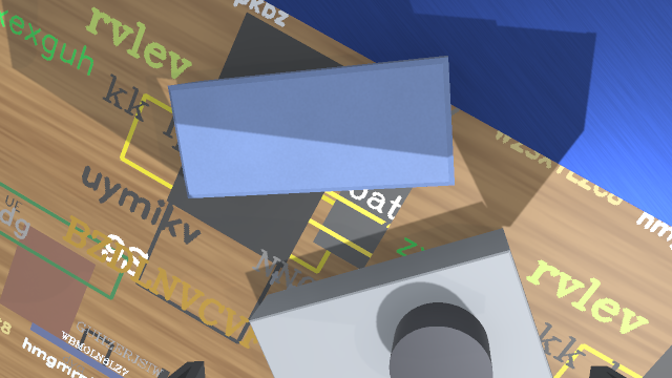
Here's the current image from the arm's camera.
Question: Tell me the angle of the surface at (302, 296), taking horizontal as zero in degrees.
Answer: About 90 deg

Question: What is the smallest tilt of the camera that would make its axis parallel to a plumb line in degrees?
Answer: About 19 deg

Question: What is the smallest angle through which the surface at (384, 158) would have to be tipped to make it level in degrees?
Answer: About 0 deg

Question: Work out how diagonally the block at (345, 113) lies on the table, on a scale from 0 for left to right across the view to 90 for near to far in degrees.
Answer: About 6 deg

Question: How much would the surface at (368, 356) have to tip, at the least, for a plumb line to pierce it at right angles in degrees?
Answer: About 0 deg

